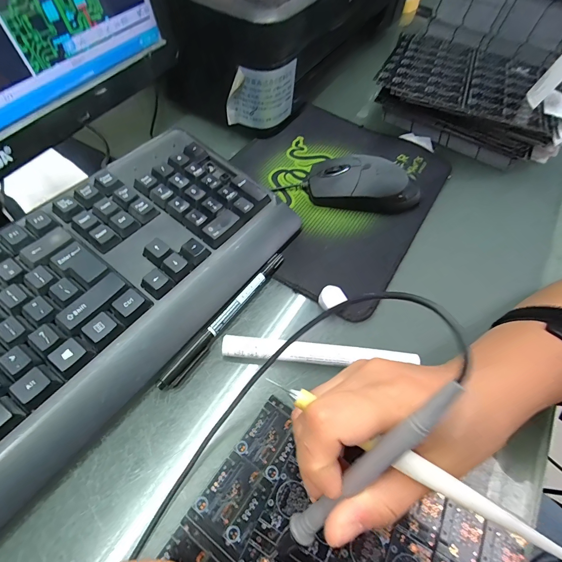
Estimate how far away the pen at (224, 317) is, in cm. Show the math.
Opposite edges: (283, 256), (161, 390)
Real size parallel to the image plane ≈ 14.2 cm
Size in pixels = √((283 − 161)² + (390 − 256)²) = 181 px
Focal length ≈ 330 px
Depth = focal length × real size ÷ size in pixels = 330 × 14.2 ÷ 181 = 25.9 cm
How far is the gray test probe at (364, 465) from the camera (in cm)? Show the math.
Opposite edges: (293, 539), (459, 384)
Real size parallel to the image plane ≈ 10.3 cm
Size in pixels = √((459 − 293)² + (539 − 384)²) = 227 px
Depth = focal length × real size ÷ size in pixels = 330 × 10.3 ÷ 227 = 15.0 cm
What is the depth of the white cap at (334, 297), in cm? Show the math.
Opposite edges: (318, 303), (342, 291)
Real size parallel to the image plane ≈ 2.3 cm
Size in pixels = √((342 − 318)² + (303 − 291)²) = 27 px
Depth = focal length × real size ÷ size in pixels = 330 × 2.3 ÷ 27 = 28.1 cm
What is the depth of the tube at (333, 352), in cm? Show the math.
Opposite edges: (222, 345), (420, 362)
Real size parallel to the image plane ≈ 14.8 cm
Size in pixels = √((420 − 222)² + (362 − 345)²) = 199 px
Depth = focal length × real size ÷ size in pixels = 330 × 14.8 ÷ 199 = 24.5 cm
